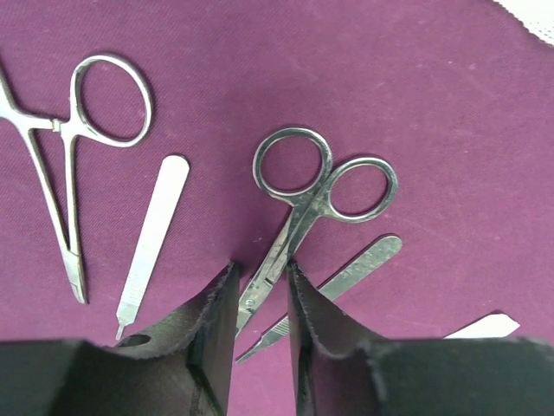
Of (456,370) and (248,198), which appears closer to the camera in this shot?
(456,370)

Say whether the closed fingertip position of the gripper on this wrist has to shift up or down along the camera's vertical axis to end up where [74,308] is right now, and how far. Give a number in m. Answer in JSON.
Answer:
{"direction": "down", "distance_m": 0.024}

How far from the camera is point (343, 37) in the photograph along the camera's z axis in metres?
0.089

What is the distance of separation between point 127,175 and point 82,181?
0.017 m

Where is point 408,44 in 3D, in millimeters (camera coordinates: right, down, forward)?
(34, -45, 90)

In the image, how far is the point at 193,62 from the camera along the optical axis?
9.4 centimetres

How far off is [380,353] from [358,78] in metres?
0.082

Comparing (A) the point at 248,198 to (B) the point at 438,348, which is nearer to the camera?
(B) the point at 438,348

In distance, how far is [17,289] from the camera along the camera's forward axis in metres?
0.156

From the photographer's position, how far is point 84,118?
0.340ft

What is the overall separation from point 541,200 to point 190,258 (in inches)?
5.41

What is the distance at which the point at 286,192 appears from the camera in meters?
0.121

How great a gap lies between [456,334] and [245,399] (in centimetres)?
14.3

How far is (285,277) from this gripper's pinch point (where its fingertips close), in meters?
0.011

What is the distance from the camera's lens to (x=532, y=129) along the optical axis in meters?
0.105

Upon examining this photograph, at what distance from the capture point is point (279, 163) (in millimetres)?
114

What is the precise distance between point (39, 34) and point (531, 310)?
223mm

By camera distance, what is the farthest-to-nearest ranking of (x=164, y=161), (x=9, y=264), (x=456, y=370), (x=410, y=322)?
(x=410, y=322) > (x=9, y=264) > (x=164, y=161) > (x=456, y=370)

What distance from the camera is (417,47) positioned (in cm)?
9.1

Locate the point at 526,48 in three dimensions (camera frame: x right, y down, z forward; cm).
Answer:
(6.6, -4.4, 9.1)

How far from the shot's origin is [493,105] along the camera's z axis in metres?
0.100

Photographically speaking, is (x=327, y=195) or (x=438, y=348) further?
(x=327, y=195)

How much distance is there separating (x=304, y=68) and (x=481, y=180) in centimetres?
7.4

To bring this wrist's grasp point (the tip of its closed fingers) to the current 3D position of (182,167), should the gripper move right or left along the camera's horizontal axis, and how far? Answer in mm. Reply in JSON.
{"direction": "left", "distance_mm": 26}

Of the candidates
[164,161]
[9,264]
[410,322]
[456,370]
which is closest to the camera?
[456,370]

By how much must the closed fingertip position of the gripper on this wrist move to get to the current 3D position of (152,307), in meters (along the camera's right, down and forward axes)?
(-0.055, 0.023, 0.016)

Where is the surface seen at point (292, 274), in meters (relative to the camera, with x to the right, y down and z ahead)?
(0.004, 0.024, 0.127)
